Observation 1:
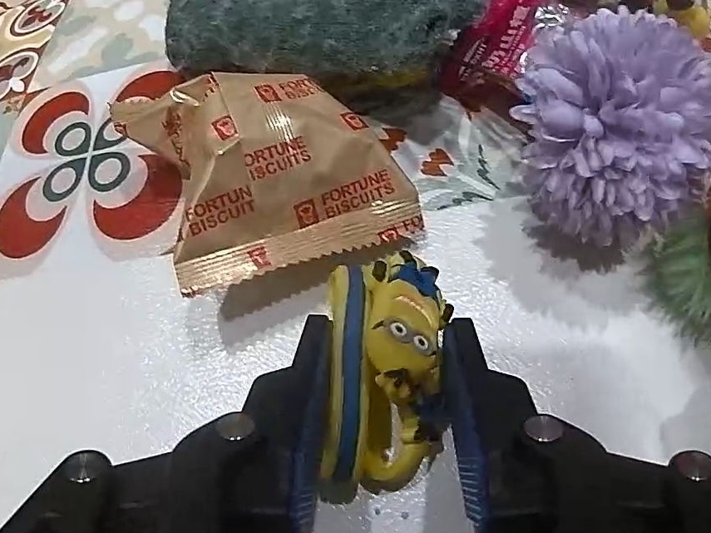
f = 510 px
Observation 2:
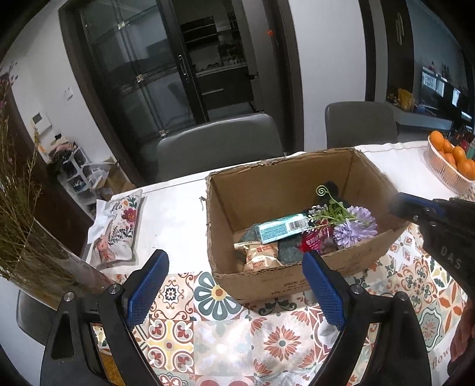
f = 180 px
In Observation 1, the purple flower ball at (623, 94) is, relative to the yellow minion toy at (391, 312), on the right.
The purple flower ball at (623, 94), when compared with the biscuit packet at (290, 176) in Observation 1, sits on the right.
